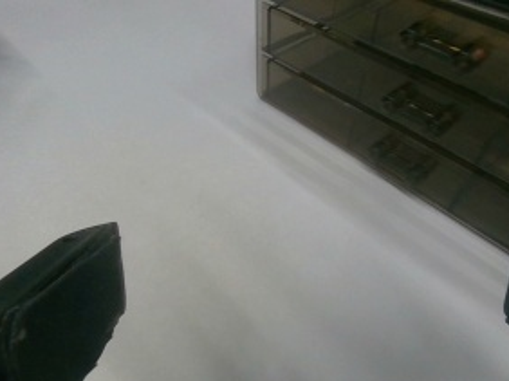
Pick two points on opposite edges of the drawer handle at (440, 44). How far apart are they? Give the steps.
Real size: about 3.6 cm
Edges: (401, 30), (483, 60)
Size in pixels = sqrt((483 - 401)^2 + (60 - 30)^2) = 87 px
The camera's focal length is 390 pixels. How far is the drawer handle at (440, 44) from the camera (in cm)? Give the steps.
Depth = focal length * real size / size in pixels = 390 * 3.6 / 87 = 16.1 cm
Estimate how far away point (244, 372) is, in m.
0.16
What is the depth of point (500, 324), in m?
0.18
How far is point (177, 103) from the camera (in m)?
0.27
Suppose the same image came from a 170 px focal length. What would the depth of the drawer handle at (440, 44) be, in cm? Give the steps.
Depth = focal length * real size / size in pixels = 170 * 3.6 / 87 = 7.0 cm
